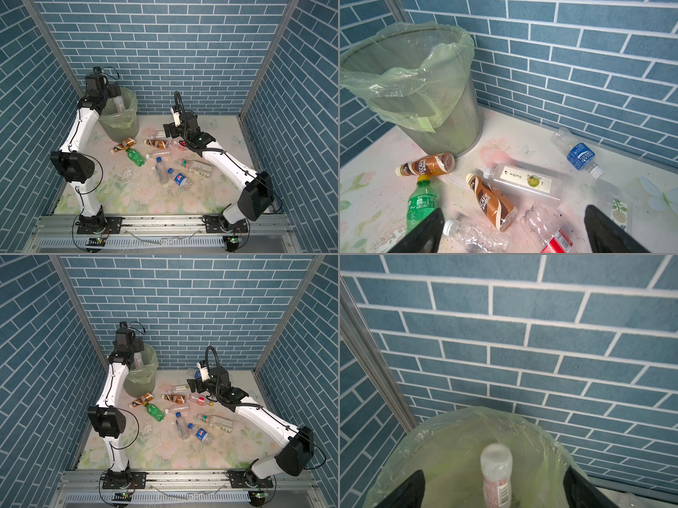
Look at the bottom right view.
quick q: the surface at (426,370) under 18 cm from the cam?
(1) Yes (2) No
2
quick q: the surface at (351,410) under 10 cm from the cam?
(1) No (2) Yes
1
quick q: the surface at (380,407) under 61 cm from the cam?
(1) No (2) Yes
2
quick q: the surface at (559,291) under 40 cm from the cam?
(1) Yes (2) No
1
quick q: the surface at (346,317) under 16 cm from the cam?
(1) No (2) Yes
1
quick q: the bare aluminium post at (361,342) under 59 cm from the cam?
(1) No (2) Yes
2
